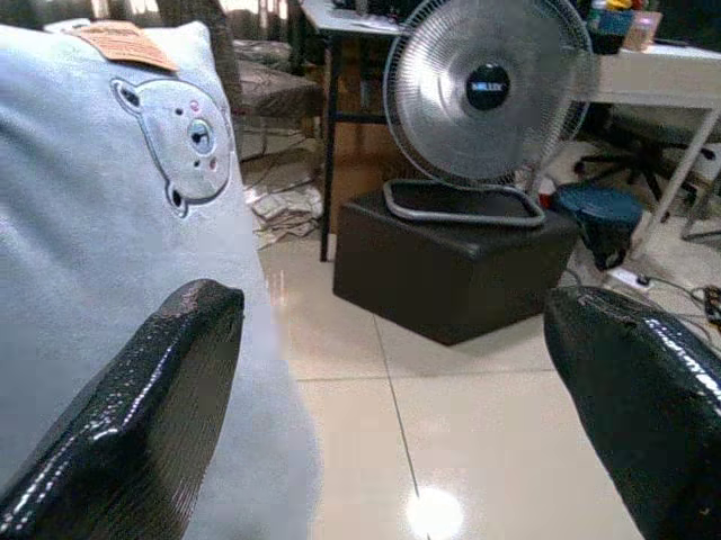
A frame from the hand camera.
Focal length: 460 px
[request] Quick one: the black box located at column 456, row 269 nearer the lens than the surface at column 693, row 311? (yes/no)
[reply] Yes
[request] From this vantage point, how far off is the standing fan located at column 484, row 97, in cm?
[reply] 92.5 centimetres
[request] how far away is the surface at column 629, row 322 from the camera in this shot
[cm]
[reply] 7.6 centimetres
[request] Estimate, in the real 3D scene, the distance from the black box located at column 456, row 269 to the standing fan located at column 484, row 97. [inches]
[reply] 14.1 inches
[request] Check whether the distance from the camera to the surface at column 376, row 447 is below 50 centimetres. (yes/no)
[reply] No
